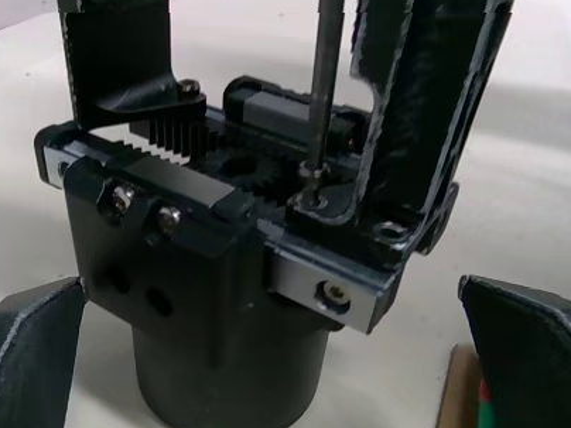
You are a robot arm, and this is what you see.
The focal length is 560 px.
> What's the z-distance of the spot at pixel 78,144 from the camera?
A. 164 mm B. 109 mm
B
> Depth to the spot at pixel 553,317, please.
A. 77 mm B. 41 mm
A
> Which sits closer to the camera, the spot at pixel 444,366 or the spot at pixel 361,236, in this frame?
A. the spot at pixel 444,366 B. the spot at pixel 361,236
B
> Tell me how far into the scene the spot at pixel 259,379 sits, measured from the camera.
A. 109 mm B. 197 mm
A
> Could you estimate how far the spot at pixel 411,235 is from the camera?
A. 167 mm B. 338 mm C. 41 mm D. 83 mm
D
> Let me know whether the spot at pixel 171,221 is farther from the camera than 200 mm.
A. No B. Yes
A
